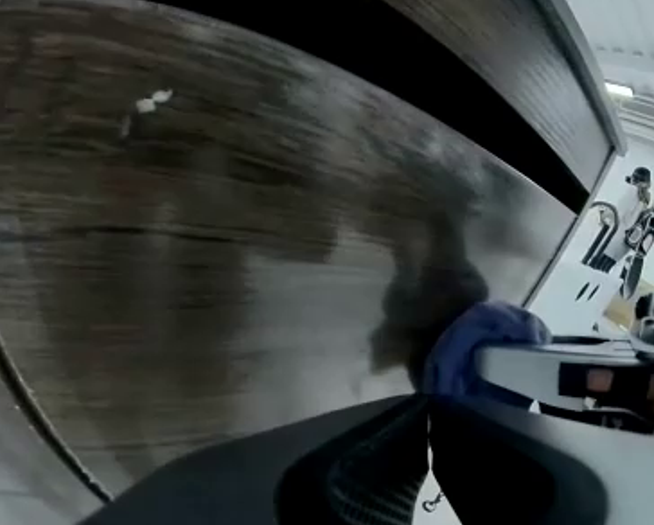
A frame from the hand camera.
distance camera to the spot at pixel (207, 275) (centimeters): 10.4
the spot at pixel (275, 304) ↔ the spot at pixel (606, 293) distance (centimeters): 177.8
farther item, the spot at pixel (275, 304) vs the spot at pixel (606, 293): spot at pixel (606, 293)
